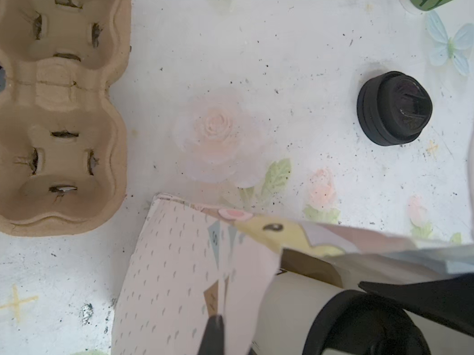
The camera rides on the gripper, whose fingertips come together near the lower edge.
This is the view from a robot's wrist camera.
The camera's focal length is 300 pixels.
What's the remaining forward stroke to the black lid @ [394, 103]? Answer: Something like 11.8 inches.
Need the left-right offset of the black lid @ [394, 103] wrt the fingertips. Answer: About 8.3 inches to the right.
